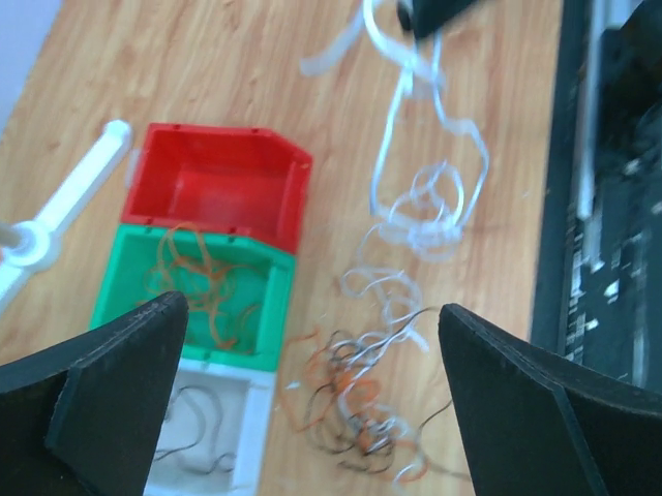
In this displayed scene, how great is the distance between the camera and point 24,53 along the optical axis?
607 millimetres

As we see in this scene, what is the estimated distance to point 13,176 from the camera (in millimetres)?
570

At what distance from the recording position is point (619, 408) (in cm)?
6.5

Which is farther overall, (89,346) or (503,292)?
(503,292)

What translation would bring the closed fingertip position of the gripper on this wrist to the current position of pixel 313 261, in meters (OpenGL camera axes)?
(-0.013, 0.004, -0.354)

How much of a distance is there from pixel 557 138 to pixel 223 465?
515 mm

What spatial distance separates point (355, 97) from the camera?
0.562 metres

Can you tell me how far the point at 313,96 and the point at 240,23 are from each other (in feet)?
0.540

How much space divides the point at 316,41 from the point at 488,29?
22.2cm

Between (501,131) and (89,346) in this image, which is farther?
(501,131)

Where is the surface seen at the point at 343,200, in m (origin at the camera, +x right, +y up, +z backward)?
(0.015, 0.055, -0.521)

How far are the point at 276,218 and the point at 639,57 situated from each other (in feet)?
1.296

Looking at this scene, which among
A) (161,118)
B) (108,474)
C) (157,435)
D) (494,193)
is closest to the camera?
(108,474)

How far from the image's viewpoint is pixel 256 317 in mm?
483

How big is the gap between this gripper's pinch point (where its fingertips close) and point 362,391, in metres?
0.335

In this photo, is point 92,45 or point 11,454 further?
point 92,45

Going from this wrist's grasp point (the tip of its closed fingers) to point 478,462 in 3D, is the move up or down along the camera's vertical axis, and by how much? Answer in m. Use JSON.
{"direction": "down", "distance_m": 0.034}

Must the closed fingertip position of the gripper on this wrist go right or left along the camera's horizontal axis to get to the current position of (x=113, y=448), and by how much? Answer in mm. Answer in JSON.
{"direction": "left", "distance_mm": 41}

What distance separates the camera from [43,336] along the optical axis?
0.501 metres

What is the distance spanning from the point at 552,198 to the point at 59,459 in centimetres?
53.3

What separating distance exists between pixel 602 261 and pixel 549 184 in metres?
0.101

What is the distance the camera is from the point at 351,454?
1.443 ft

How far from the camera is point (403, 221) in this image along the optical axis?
20.01 inches

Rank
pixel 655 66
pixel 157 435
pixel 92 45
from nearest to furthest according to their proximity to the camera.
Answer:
pixel 157 435, pixel 655 66, pixel 92 45

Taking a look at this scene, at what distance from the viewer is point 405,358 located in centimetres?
46.3

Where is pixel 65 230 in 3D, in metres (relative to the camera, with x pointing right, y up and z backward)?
(-0.330, 0.021, -0.539)

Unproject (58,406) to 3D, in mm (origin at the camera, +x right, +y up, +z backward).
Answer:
(-47, -28, -75)
